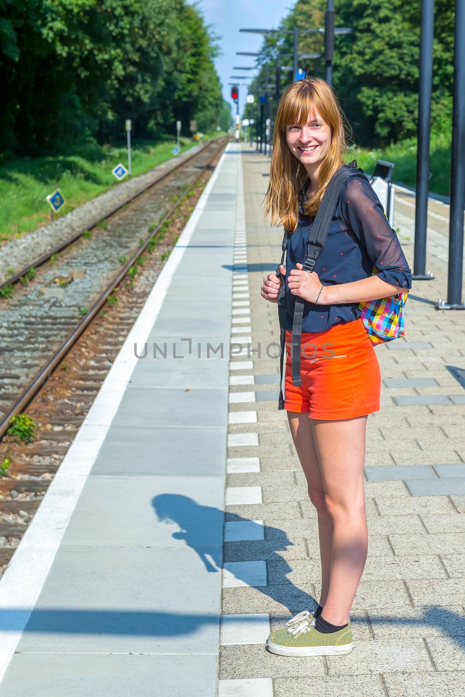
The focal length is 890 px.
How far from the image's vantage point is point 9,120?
3594 centimetres

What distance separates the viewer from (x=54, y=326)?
34.6 feet

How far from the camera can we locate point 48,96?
3825 centimetres

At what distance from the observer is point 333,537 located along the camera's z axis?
3197 millimetres

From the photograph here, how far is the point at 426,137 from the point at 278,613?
9232mm

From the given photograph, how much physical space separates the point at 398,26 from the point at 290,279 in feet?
194

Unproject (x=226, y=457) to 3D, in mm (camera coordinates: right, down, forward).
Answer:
(-37, 717, 5816)

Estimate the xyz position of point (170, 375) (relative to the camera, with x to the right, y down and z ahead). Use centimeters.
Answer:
(-56, 25, 798)

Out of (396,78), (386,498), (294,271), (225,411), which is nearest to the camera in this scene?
(294,271)

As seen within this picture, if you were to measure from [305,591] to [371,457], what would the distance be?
1.87 m

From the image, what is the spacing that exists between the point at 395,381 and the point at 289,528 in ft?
10.2

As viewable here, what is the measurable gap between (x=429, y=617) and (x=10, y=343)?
22.8 feet

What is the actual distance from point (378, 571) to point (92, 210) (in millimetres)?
23264

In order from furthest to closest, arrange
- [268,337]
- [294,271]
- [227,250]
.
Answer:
[227,250]
[268,337]
[294,271]

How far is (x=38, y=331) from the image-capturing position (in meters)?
10.3

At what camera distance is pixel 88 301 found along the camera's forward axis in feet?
40.5

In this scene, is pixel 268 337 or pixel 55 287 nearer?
pixel 268 337

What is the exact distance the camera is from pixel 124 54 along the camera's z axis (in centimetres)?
4606

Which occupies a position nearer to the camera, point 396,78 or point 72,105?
point 72,105

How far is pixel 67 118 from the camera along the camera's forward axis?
40.7m

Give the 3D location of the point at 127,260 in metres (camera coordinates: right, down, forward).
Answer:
(-1.92, -1.61, 16.12)

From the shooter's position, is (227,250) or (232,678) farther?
(227,250)

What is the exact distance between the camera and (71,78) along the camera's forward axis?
1443 inches
